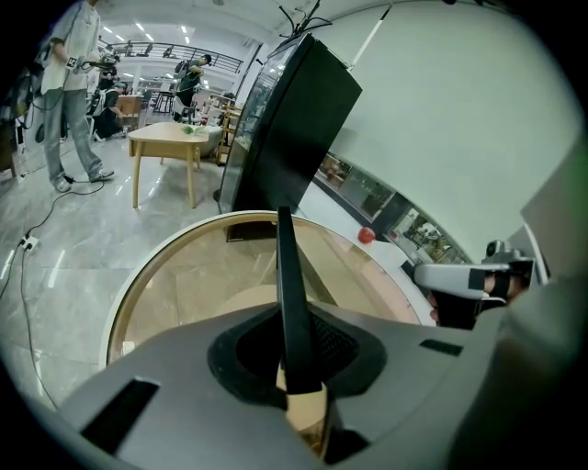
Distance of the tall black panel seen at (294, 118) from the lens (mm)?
~469 mm.
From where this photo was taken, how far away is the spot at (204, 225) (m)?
~0.225 m.
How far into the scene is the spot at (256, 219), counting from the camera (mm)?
~329 mm.
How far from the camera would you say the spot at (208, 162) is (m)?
~1.498 m.
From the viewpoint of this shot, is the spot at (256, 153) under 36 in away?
Yep.
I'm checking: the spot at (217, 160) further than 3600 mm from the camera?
Nope.
